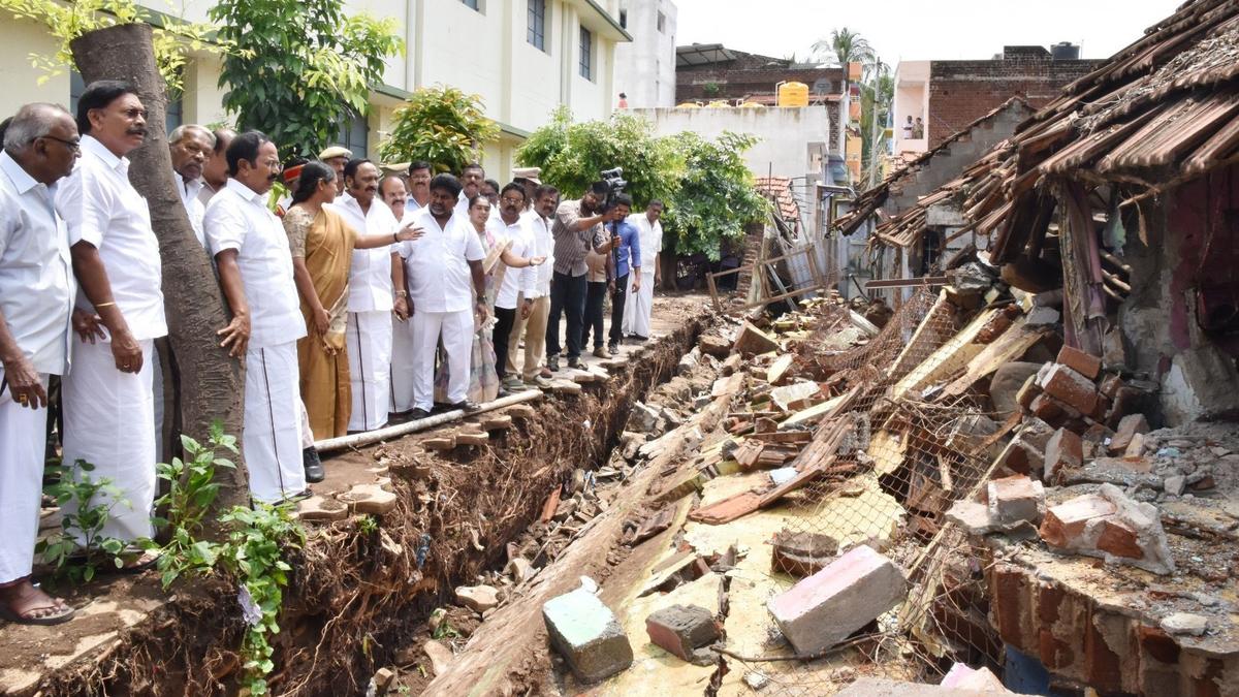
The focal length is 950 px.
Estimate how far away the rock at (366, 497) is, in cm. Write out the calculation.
Opposite edges: (336, 496), (396, 500)
Actual span ~ 32.5 cm
Apparent span = sqrt((396 - 336)**2 + (500 - 496)**2) = 60 px
Depth = focal length * actual span / apparent span = 950 * 32.5 / 60 = 514.6 cm
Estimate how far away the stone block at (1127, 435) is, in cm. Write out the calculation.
Opposite edges: (1108, 448), (1145, 416)
Actual span ~ 26.9 cm
Apparent span = sqrt((1145 - 1108)**2 + (448 - 416)**2) = 49 px
Depth = focal length * actual span / apparent span = 950 * 26.9 / 49 = 521.5 cm
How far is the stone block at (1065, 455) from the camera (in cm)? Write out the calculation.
Opposite edges: (1056, 430), (1056, 477)
Actual span ~ 25.3 cm
Apparent span = 477 - 430 = 47 px
Depth = focal length * actual span / apparent span = 950 * 25.3 / 47 = 511.4 cm
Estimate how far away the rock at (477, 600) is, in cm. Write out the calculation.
Opposite edges: (455, 599), (499, 599)
Actual span ~ 29.5 cm
Apparent span = 499 - 455 = 44 px
Depth = focal length * actual span / apparent span = 950 * 29.5 / 44 = 636.9 cm
